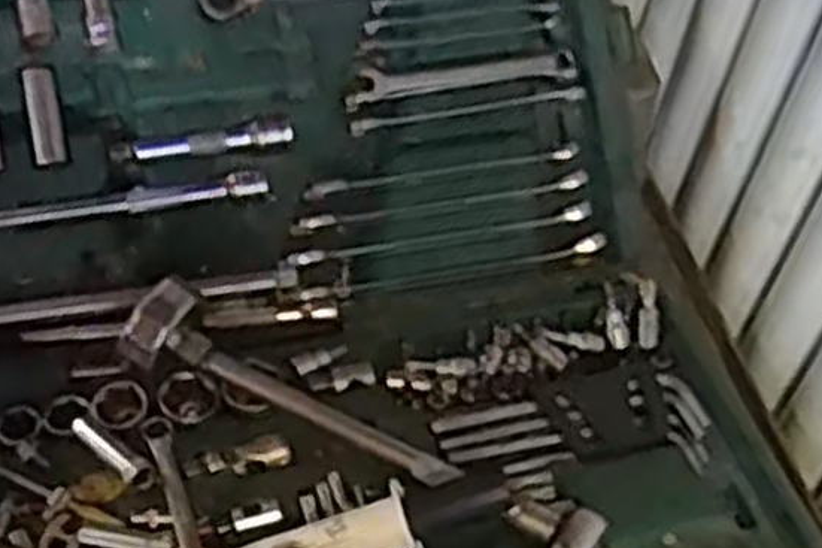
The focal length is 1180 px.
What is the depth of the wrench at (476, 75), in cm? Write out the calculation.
Edges: (347, 97), (575, 78)
Actual span parallel to the image plane ~ 16.2 cm
Span in pixels = sqrt((575 - 347)**2 + (97 - 78)**2) = 229 px
Depth = focal length * actual span / span in pixels = 1180 * 16.2 / 229 = 83.5 cm
